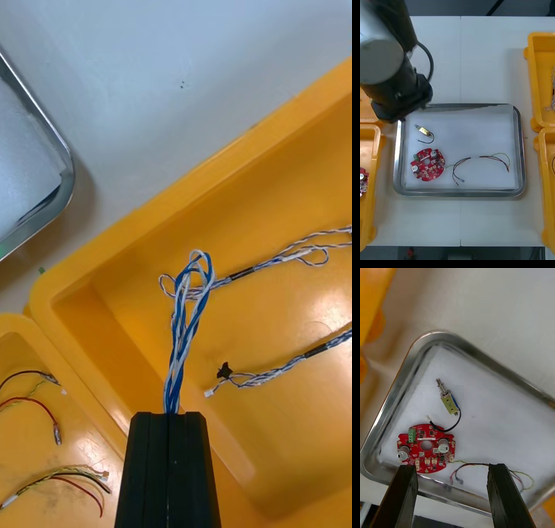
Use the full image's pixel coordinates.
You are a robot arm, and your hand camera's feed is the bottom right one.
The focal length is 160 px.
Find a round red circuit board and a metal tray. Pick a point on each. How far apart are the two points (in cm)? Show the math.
Round red circuit board: pixel (425, 448), depth ≈ 25.7 cm
Metal tray: pixel (421, 349), depth ≈ 17.5 cm
Gap in the image plane ≈ 13.7 cm
Depth gap = 25.7 − 17.5 = 8.2 cm
Distance = √(gap in the image plane² + depth gap²) = √(13.7² + 8.2²) = 16.0 cm
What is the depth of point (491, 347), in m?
0.21
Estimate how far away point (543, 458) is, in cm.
29.3
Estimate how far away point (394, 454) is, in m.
0.27
